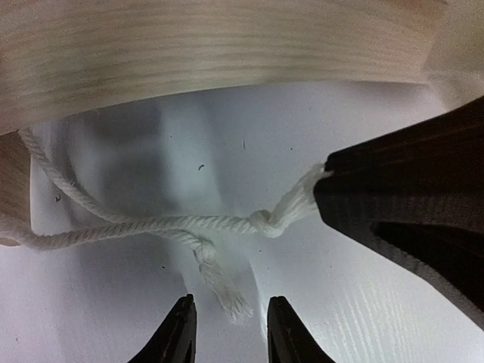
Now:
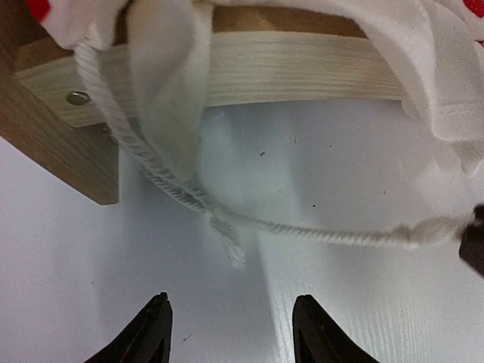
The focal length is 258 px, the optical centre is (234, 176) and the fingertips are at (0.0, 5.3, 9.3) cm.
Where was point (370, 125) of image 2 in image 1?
[340, 116]
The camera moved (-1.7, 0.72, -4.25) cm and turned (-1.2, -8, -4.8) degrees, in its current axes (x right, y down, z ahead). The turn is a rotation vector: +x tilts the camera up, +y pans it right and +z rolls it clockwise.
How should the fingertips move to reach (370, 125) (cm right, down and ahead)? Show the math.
In image 1: (340, 116)
Lens distortion: too large to triangulate
Estimated depth ≈ 18.6 cm
Right of the camera ≈ 10.9 cm
Down from the camera ≈ -4.2 cm
From the fingertips = (right, down, depth) - fingertips = (10.9, -4.2, 18.6) - (0.0, 5.3, 9.3) = (10.9, -9.5, 9.3) cm
Between the fingers? no
